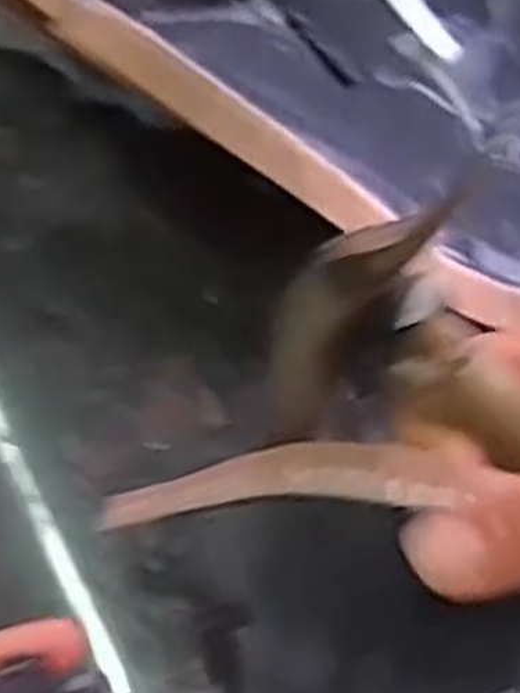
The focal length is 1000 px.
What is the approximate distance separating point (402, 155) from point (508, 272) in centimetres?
6.0

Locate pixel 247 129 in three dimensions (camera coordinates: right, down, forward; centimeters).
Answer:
(-0.4, -7.2, 32.9)

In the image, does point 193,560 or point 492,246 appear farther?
point 492,246

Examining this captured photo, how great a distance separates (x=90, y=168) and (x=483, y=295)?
0.557 feet

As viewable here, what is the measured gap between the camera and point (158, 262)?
1.313 feet

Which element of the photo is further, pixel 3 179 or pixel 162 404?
pixel 3 179

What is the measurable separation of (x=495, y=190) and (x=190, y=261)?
0.120 m

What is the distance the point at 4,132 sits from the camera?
0.418 metres

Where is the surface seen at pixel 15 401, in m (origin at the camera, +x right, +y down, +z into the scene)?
(-0.090, 0.020, 0.370)

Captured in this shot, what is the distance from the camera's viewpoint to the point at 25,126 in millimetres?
420

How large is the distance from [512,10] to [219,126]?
15.1 centimetres

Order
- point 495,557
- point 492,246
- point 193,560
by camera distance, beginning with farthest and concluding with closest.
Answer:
point 492,246 → point 193,560 → point 495,557

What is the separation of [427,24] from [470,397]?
0.611 feet

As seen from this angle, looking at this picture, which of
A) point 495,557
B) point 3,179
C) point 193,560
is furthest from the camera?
point 3,179

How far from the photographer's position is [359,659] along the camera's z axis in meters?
0.233

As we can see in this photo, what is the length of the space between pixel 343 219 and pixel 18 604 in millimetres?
170

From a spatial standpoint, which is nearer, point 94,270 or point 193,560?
point 193,560

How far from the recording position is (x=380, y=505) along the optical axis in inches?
9.86

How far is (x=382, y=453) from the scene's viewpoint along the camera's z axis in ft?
0.855

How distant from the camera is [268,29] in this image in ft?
1.183

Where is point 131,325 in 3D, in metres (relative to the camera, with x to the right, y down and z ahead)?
(-0.050, -0.009, 0.390)

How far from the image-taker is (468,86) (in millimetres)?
384

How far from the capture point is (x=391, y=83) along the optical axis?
366 millimetres
